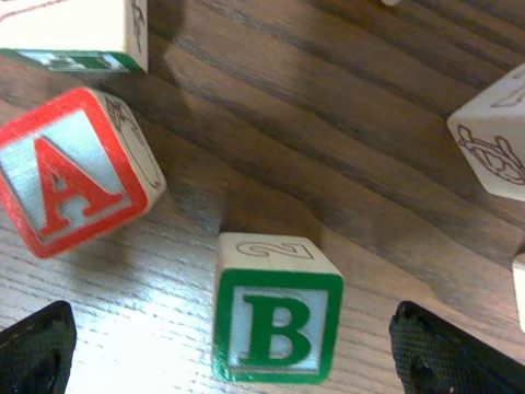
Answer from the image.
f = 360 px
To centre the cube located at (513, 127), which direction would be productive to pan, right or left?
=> right
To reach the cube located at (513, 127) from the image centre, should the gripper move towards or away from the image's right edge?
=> towards
